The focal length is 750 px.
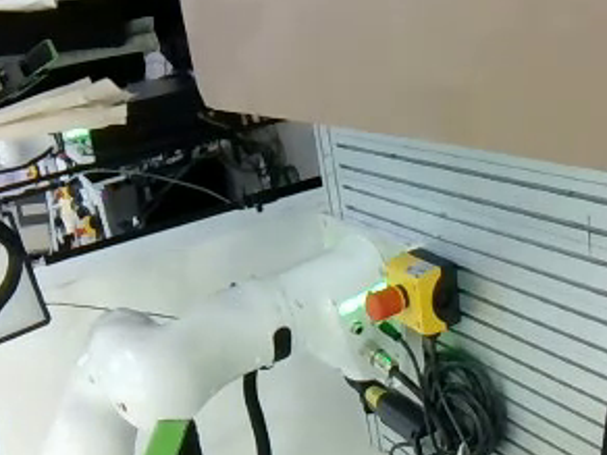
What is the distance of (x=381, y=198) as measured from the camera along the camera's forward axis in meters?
0.97

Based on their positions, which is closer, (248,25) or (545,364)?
(545,364)

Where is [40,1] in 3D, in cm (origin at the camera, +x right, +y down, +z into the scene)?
(-71.6, -59.8, 188.0)

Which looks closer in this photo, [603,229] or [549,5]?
[549,5]

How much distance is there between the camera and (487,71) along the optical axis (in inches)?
19.94

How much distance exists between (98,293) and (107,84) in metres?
1.06

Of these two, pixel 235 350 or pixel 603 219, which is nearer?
pixel 603 219

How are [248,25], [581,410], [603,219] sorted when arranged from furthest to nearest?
[248,25] → [581,410] → [603,219]

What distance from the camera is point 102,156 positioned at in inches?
115.49

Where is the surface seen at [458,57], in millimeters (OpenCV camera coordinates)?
(112, -125, 532)

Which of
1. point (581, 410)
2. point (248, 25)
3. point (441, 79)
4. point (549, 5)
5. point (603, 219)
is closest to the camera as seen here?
point (549, 5)

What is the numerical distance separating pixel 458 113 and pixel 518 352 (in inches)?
13.94

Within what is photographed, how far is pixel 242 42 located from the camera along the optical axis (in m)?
0.88

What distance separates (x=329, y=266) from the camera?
38.61 inches

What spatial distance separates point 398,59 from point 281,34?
213 millimetres

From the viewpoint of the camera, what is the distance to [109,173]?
337.5cm

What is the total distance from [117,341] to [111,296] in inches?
14.39

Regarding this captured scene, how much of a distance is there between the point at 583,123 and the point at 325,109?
13.53 inches

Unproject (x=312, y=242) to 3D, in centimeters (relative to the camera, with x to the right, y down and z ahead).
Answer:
(1.6, 2.6, 133.3)

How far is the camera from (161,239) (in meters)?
1.25

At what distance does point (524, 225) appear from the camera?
2.393ft

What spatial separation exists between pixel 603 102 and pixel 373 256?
0.59m

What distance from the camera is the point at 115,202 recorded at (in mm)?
3561
